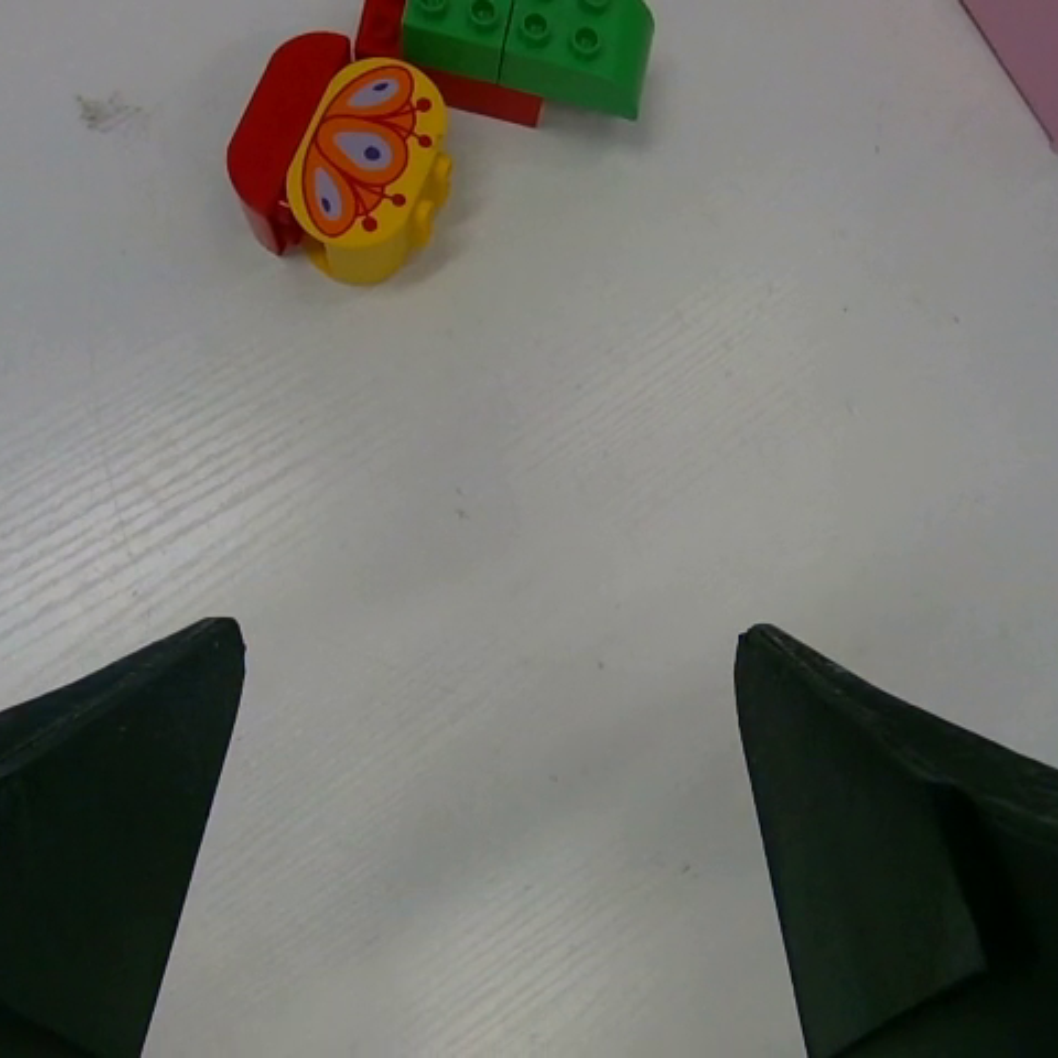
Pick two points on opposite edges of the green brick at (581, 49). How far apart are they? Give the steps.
Real span ≈ 4.5 cm
Opposite edges: (507, 35), (645, 61)
Span in pixels = √((645 - 507)² + (61 - 35)²) = 140 px
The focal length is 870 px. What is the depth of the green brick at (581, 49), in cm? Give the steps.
Depth = focal length · real span / span in pixels = 870 · 4.5 / 140 = 28.0 cm
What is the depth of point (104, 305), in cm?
27.5
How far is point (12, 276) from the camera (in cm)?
27.2
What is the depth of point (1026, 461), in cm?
31.1
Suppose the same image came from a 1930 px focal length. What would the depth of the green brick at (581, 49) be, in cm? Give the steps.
Depth = focal length · real span / span in pixels = 1930 · 4.5 / 140 = 62.0 cm
